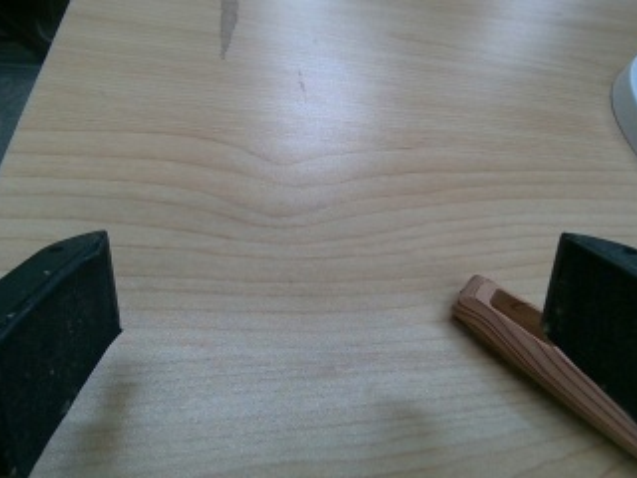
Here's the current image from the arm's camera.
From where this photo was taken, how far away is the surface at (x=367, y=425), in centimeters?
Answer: 11.0
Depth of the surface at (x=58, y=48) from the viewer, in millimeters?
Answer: 171
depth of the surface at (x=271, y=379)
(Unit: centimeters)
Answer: 11.1
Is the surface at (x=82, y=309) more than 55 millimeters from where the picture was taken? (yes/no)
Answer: Yes.
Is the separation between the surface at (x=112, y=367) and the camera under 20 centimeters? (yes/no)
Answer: Yes.
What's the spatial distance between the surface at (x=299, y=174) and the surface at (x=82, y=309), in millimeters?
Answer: 100
